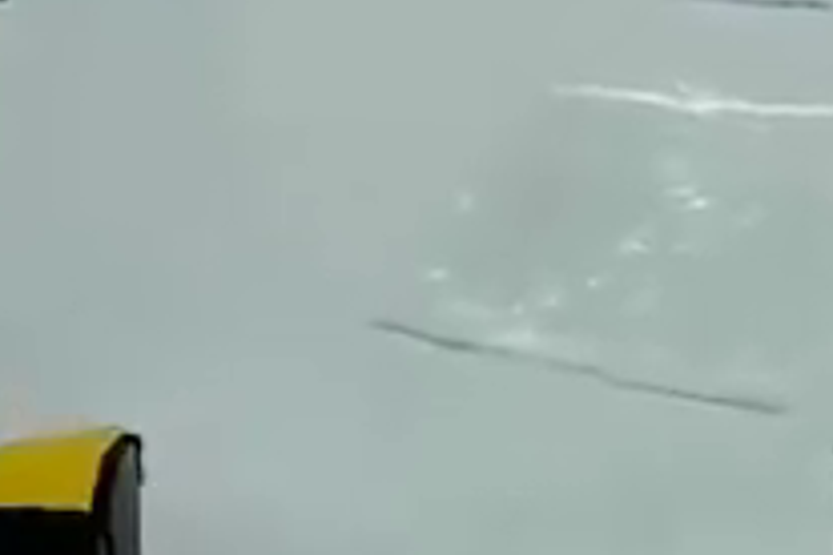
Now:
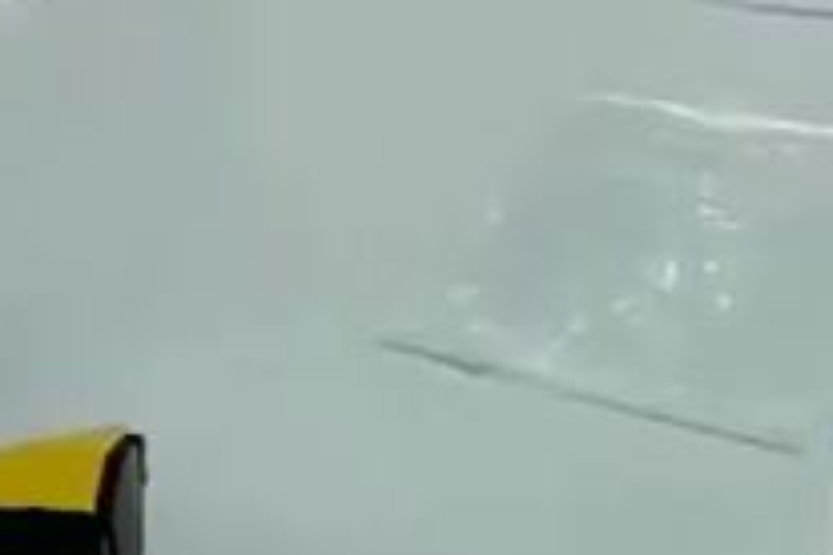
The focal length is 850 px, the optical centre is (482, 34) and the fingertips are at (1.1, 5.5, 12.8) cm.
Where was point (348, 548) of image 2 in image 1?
[342, 522]
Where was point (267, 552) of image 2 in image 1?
[263, 530]
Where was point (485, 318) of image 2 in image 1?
[467, 298]
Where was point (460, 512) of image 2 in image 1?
[451, 483]
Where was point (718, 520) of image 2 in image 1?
[704, 488]
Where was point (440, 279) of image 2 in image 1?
[420, 263]
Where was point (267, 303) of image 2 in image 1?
[253, 292]
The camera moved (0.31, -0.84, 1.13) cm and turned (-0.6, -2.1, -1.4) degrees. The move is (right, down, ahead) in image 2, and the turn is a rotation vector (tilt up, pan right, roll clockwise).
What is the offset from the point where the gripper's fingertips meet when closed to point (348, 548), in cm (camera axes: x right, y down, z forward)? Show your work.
Match in image 1: (342, 522)
Lens distortion: too large to triangulate
Depth by eye ≈ 23.6 cm
Right of the camera ≈ -4.3 cm
Down from the camera ≈ 16.6 cm
From the fingertips = (right, down, depth) - fingertips = (-4.3, 16.6, 23.6) - (1.1, 5.5, 12.8) = (-5.4, 11.1, 10.8) cm
Between the fingers? no
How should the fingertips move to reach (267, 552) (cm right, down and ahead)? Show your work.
Match in image 1: (263, 530)
Lens distortion: too large to triangulate
Depth by eye ≈ 23.5 cm
Right of the camera ≈ -7.0 cm
Down from the camera ≈ 17.0 cm
From the fingertips = (right, down, depth) - fingertips = (-7.0, 17.0, 23.5) - (1.1, 5.5, 12.8) = (-8.1, 11.5, 10.7) cm
Between the fingers? no
